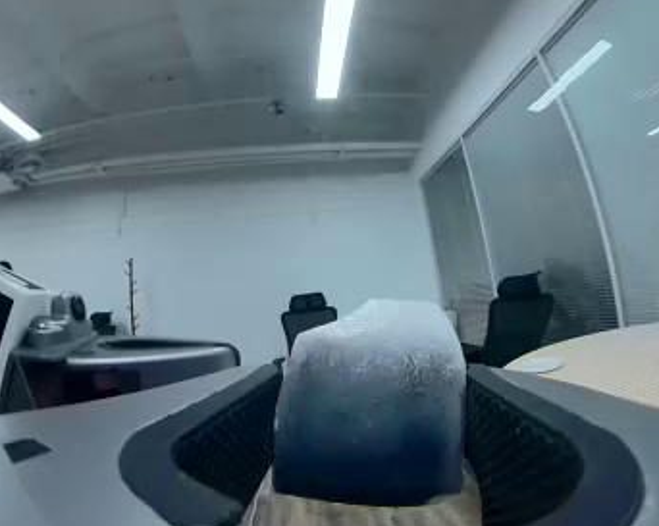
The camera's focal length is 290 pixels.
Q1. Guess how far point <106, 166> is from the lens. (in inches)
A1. 111.2 in

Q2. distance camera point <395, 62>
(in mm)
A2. 2753 mm

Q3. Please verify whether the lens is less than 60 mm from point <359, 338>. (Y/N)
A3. N

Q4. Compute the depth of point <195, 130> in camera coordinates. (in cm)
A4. 332.4 cm

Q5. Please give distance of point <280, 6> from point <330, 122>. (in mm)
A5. 1467 mm

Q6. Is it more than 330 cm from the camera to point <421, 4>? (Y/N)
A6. N

